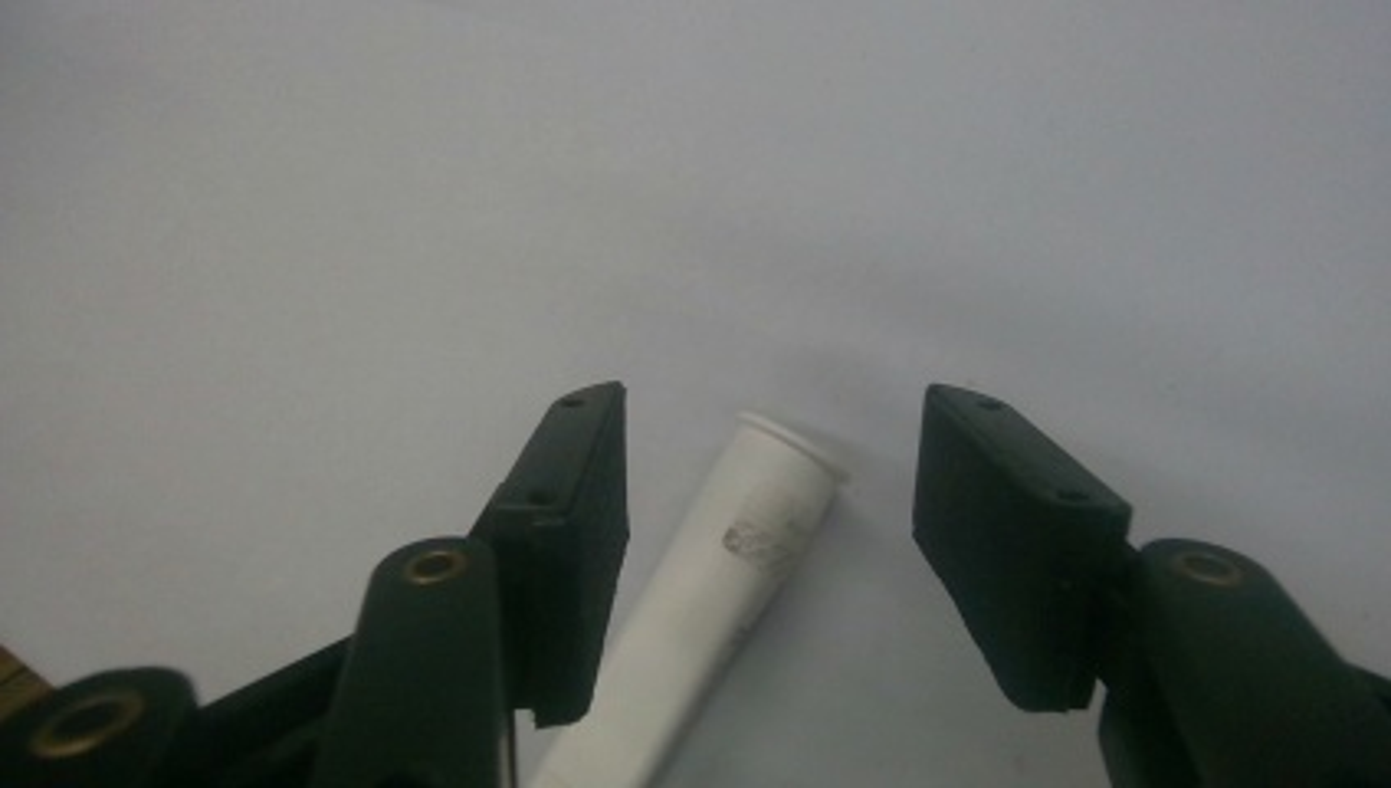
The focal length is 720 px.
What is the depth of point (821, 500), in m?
0.138
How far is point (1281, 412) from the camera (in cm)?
14.5
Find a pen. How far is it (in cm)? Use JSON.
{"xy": [706, 605], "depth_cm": 13.2}
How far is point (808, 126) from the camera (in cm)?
19.0
